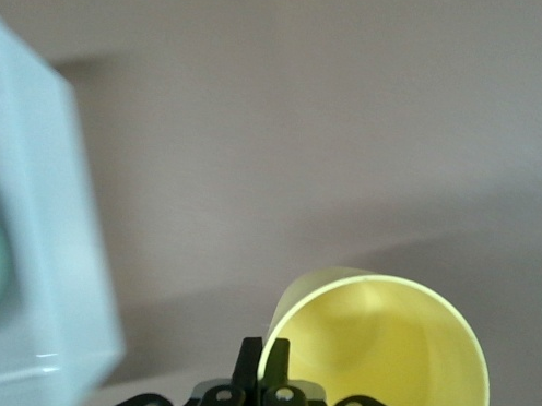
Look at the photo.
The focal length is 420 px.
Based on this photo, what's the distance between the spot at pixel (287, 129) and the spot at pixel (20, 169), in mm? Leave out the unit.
180
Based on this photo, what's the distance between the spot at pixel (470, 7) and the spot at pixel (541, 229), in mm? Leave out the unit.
182
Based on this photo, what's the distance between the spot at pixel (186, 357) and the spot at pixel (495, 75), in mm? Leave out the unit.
323
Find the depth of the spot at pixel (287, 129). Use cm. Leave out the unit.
32.8
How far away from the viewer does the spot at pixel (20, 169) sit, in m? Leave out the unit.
0.230
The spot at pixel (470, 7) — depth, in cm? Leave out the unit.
32.8
